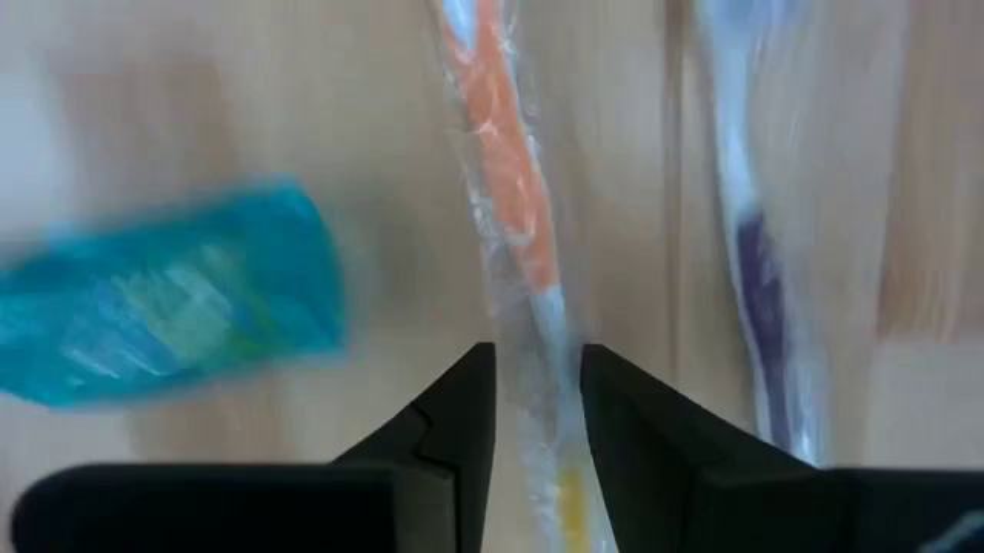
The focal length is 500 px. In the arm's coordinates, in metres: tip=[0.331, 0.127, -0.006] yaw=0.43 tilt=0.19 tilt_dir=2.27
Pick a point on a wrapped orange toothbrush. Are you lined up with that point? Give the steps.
Wrapped orange toothbrush: pixel (515, 231)
Where the gripper would land: (539, 352)
Gap right in the picture ~ -0.006 m
Gap up in the picture ~ 0.028 m
Picture right, in the arm's axes = (cos(yaw), sin(yaw)) = (cos(0.43), sin(0.43)) = (0.909, 0.417)
Picture up, in the arm's axes = (-sin(yaw), cos(yaw)) = (-0.417, 0.909)
Move = gap right * picture right + gap up * picture up = -0.006 * (0.909, 0.417) + 0.028 * (-0.417, 0.909) = (-0.017, 0.023) m
Goal = tip + move = (0.331, 0.127) + (-0.017, 0.023) = (0.314, 0.150) m
Length of the move = sqrt((-0.017)**2 + 0.023**2) = 0.029 m
Lined up (within 0.02 m)? 0.029 >= 0.02, so no
